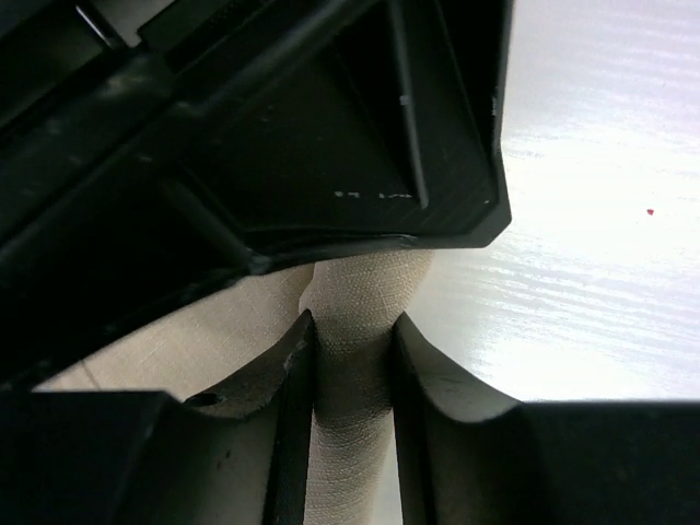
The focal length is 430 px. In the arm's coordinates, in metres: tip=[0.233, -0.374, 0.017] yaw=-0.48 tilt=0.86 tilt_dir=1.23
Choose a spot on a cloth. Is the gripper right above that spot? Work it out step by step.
Cloth: at (356, 295)
Spot straight below the gripper: (351, 318)
Gap right in the picture ≈ 0.006 m
Gap up in the picture ≈ 0.010 m
Picture right, in the arm's axes = (cos(yaw), sin(yaw)) = (cos(-0.48), sin(-0.48)) = (0.887, -0.462)
Picture up, in the arm's axes = (-sin(yaw), cos(yaw)) = (0.462, 0.887)
Move = gap right × picture right + gap up × picture up = 0.006 × (0.887, -0.462) + 0.010 × (0.462, 0.887) = (0.010, 0.006) m
Goal = tip + move = (0.233, -0.374) + (0.010, 0.006) = (0.243, -0.368) m
Length of the move = √(0.010² + 0.006²) = 0.012 m
Lined up (within 0.02 m)? 0.012 < 0.02, so yes
